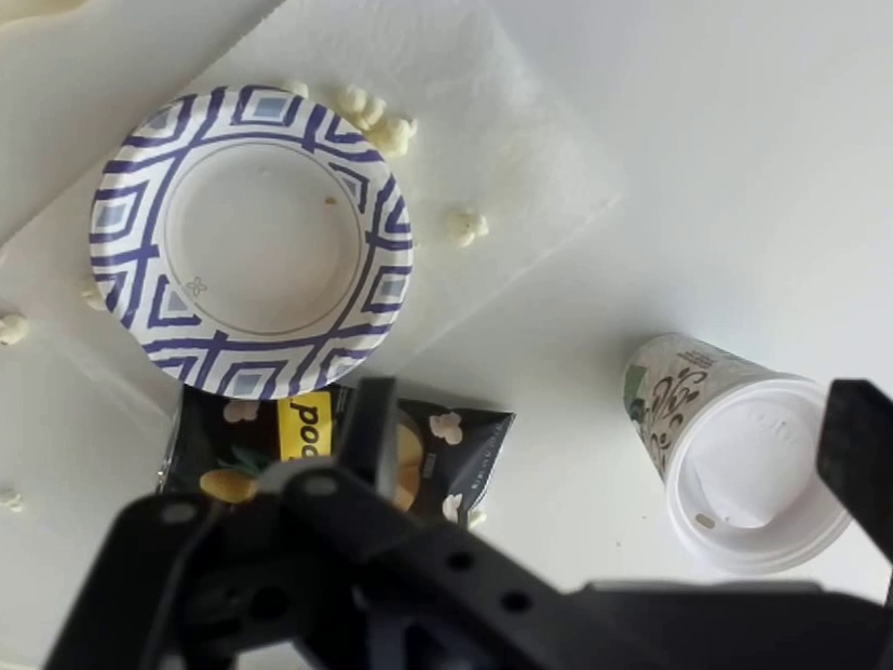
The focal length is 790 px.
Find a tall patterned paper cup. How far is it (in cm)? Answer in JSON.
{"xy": [685, 388], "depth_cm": 37.2}
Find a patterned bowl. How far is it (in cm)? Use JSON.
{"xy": [254, 362], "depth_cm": 40.3}
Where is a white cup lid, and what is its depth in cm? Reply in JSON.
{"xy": [748, 460], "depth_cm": 35.8}
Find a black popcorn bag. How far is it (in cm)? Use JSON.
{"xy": [454, 449], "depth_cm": 42.1}
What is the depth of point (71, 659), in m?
0.08
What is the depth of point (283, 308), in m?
0.42
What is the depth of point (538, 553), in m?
0.48
